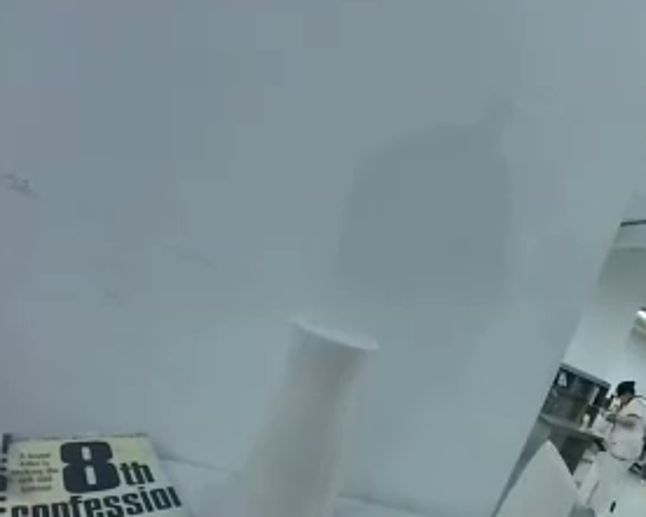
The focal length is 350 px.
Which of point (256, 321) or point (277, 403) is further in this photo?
point (256, 321)

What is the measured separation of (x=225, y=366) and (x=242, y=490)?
162 mm

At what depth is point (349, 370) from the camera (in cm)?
28.6

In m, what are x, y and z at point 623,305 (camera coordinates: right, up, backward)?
(3.159, -0.283, -2.896)

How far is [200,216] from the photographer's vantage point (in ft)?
1.49

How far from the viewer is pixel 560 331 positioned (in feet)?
1.39

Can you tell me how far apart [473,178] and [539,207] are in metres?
0.10

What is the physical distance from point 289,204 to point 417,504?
440mm

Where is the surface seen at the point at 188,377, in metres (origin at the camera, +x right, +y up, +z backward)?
(-0.172, -0.134, -0.447)

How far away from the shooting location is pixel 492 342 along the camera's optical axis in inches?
16.90

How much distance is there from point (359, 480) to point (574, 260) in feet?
1.47

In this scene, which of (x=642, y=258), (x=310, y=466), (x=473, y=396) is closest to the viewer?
(x=310, y=466)

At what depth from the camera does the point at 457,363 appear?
43.0 centimetres

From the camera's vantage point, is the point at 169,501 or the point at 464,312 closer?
the point at 169,501

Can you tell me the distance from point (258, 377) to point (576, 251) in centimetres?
46.7

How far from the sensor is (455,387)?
428 mm

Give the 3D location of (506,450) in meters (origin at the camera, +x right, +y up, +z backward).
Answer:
(0.255, -0.277, -0.415)

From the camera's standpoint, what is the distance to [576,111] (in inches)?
17.28

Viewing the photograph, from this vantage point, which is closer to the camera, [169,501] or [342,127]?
[169,501]

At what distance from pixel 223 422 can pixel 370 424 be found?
189 millimetres

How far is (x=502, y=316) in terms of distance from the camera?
0.43 meters

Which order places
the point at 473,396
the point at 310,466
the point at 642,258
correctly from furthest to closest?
the point at 642,258, the point at 473,396, the point at 310,466

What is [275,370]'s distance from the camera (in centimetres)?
44.2
